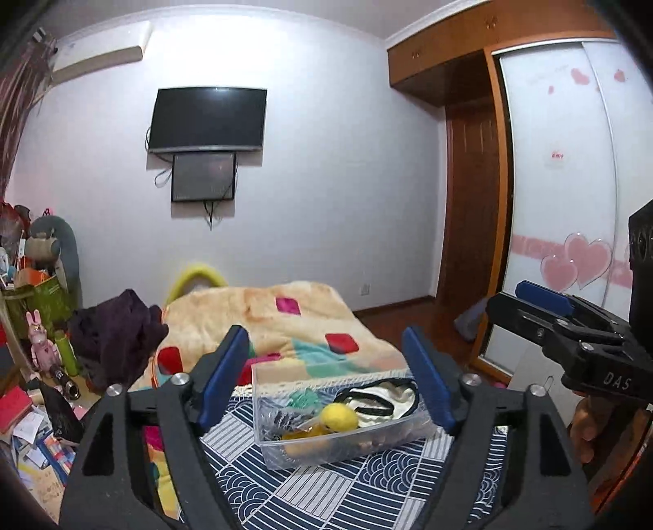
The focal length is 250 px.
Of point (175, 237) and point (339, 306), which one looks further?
point (175, 237)

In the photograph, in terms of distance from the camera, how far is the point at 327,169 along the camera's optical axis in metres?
1.68

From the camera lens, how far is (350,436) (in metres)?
0.24

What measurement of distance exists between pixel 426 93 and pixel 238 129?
167.8 centimetres

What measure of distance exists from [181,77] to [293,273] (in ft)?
5.25

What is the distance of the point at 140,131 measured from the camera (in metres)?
1.06

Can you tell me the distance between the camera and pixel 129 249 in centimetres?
120.1

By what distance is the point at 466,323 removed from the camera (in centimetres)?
166.6

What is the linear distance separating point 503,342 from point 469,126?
1843 mm

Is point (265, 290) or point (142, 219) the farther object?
point (142, 219)

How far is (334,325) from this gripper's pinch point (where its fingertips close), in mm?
710

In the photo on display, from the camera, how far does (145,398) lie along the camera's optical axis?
6.8 cm

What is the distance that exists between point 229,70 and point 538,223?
2.06 metres

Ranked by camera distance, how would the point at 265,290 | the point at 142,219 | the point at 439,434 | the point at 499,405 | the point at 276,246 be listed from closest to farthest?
the point at 499,405
the point at 439,434
the point at 265,290
the point at 142,219
the point at 276,246

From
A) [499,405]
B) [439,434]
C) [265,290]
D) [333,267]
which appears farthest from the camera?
[333,267]

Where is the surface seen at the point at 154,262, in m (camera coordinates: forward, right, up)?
(1.300, -1.073, 0.007)

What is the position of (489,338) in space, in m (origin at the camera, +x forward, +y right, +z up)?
(1.244, 0.981, -0.455)

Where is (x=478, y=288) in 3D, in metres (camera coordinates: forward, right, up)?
(1.889, 1.312, -0.216)

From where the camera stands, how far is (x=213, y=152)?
126.3 centimetres

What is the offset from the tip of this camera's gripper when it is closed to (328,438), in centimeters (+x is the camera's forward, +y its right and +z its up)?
(10.4, 0.2, -16.2)

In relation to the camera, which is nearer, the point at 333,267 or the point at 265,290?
the point at 265,290

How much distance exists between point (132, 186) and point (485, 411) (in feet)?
5.62

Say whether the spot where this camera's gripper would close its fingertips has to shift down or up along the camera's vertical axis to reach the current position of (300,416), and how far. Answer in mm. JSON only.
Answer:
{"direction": "down", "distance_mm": 153}

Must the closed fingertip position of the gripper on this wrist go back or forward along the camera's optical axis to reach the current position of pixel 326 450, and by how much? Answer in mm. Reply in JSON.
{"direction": "forward", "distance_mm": 113}

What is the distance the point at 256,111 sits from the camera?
1310 mm

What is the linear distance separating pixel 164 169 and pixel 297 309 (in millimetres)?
1187

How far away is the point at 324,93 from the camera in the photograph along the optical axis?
1.52 metres
